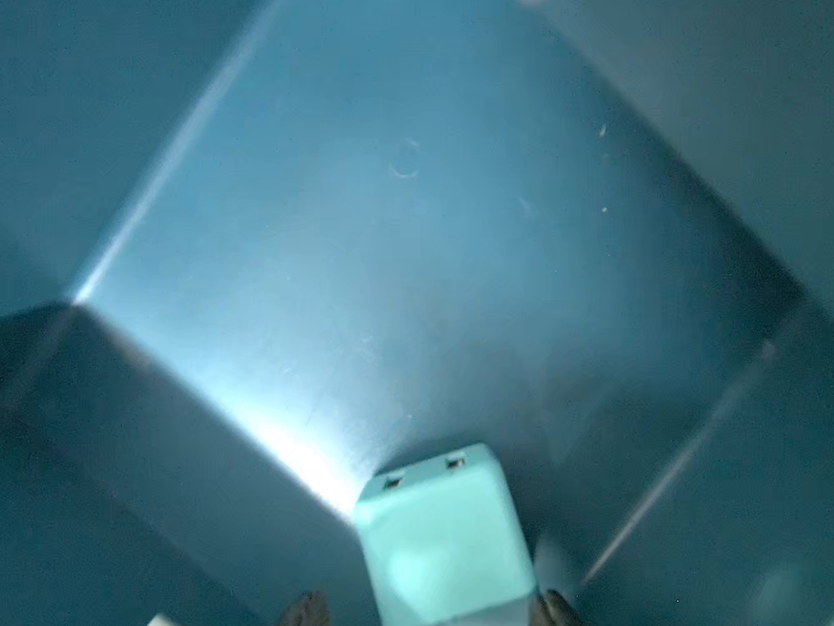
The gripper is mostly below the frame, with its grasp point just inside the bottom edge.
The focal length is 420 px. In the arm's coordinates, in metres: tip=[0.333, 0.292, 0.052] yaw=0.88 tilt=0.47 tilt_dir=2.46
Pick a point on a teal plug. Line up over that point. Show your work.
Teal plug: at (444, 565)
Spot straight below the gripper: (430, 589)
Offset right in the picture ~ 0.003 m
Offset up in the picture ~ 0.005 m
Picture right, in the arm's axes = (cos(yaw), sin(yaw)) = (cos(0.88), sin(0.88)) = (0.637, 0.771)
Picture up, in the arm's axes = (-sin(yaw), cos(yaw)) = (-0.771, 0.637)
Move = offset right * picture right + offset up * picture up = 0.003 * (0.637, 0.771) + 0.005 * (-0.771, 0.637) = (-0.002, 0.005) m
Goal = tip + move = (0.333, 0.292) + (-0.002, 0.005) = (0.331, 0.297) m
Length of the move = sqrt((-0.002)**2 + 0.005**2) = 0.005 m
Already lined up (within 0.02 m)? 0.005 < 0.02, so yes
